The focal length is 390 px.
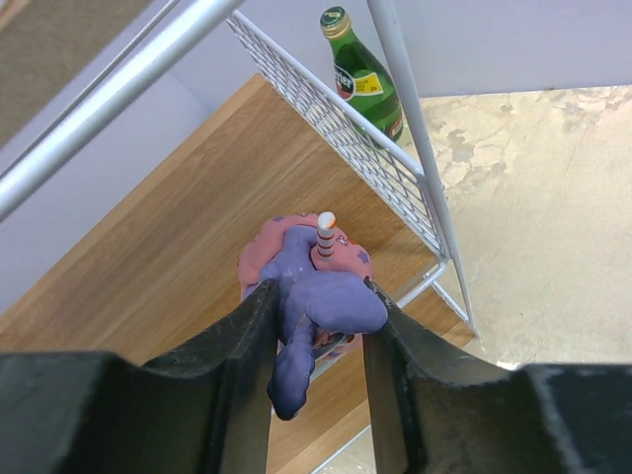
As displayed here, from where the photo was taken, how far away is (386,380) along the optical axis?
0.08 m

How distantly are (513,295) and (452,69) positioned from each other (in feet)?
0.90

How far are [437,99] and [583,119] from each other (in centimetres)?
16.9

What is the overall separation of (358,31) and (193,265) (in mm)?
332

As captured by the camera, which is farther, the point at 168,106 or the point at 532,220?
the point at 168,106

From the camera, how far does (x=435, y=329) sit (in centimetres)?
39.9

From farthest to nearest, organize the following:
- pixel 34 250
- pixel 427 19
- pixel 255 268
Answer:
pixel 34 250 → pixel 427 19 → pixel 255 268

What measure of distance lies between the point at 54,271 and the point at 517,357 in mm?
411

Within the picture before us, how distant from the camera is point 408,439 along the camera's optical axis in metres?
0.07

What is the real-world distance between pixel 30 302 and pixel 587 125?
55.8 cm

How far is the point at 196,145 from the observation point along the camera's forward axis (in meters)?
0.28

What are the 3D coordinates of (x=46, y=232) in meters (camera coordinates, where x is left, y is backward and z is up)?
(0.334, -0.462, 0.013)

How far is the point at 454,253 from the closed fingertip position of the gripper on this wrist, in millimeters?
64

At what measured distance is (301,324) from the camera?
124 mm

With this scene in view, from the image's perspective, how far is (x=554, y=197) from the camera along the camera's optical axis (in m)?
0.41

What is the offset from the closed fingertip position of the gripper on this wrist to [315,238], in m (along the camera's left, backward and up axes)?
(0.002, -0.005, 0.020)

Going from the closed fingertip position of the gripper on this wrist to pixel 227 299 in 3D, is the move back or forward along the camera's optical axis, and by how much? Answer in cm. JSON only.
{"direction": "forward", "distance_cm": 6.8}

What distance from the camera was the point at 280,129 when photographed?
24.5 cm

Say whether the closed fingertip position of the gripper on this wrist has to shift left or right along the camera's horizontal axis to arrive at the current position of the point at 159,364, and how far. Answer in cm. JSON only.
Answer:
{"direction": "left", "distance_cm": 3.0}

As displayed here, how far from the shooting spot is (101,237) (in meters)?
0.28

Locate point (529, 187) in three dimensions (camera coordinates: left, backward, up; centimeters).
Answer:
(-22.6, -42.4, 6.1)

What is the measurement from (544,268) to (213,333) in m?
0.39

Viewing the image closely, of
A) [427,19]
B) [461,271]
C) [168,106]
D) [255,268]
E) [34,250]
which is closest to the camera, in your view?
[255,268]

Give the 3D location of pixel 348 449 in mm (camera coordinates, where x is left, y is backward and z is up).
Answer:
(-25, -403, -216)

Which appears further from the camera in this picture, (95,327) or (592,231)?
(592,231)

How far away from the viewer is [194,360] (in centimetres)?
7.4

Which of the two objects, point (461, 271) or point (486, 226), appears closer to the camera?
point (461, 271)
